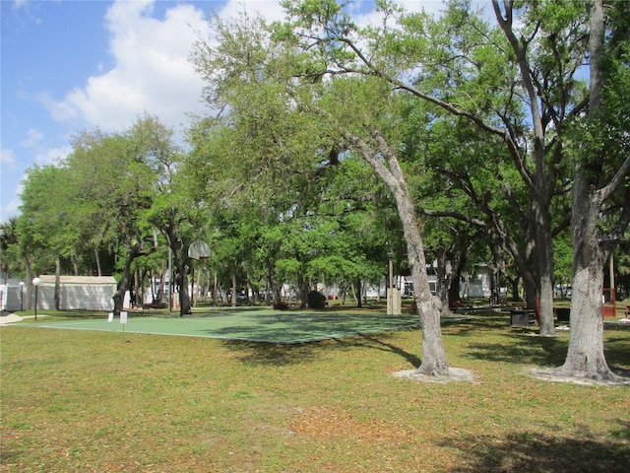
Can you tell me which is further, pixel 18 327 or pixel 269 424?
pixel 18 327

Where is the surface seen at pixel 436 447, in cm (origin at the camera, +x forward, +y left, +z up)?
(563, -128, -223)

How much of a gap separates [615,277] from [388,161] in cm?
5132

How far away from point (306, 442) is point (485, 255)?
3717 centimetres

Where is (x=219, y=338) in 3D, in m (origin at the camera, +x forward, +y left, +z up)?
(16.84, 3.03, -3.21)

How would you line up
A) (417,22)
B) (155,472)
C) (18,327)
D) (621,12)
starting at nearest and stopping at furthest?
(155,472)
(621,12)
(417,22)
(18,327)

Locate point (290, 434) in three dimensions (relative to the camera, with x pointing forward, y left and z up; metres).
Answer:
(6.20, 0.28, -2.29)

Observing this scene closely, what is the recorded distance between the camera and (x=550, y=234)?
16.4 meters

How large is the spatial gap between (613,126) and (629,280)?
2089 inches

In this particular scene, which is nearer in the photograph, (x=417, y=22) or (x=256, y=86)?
(x=256, y=86)

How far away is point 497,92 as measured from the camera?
17.2 m

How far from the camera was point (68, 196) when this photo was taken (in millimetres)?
27406

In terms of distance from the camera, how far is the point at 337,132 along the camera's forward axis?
36.6 feet

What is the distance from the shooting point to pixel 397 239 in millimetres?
25484

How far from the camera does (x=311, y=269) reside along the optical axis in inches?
1490

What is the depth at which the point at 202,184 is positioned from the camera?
12875mm

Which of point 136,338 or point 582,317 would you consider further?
point 136,338

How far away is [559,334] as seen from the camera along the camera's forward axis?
1753cm

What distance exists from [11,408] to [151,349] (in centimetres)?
664

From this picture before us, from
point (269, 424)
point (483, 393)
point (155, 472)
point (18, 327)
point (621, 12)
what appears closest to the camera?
point (155, 472)

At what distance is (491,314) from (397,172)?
2317 cm

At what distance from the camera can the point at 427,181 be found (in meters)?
19.4

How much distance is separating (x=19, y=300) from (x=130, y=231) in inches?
757
